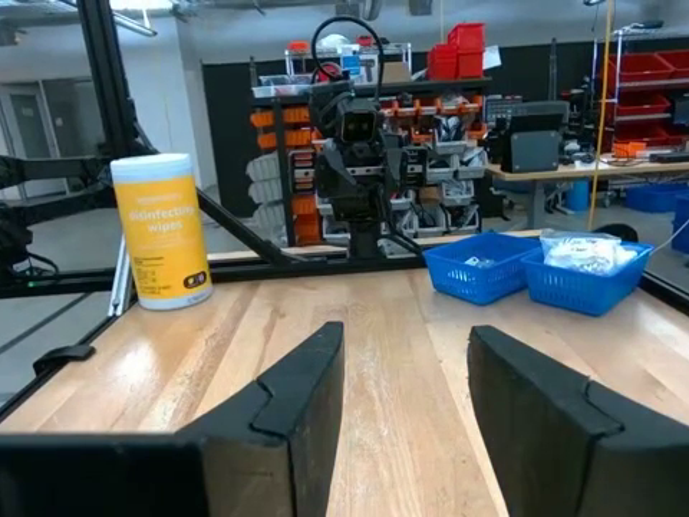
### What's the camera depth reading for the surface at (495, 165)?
2.366 m.

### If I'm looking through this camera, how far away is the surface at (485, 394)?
0.091 m.

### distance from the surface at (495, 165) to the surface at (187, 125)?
3.796 m.

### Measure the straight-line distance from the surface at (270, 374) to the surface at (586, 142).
3.130 m.

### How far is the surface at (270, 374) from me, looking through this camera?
0.077 m.

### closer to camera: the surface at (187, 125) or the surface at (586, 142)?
The surface at (586, 142).

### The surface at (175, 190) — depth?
0.640 m.

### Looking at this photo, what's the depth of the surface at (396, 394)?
0.423 m.

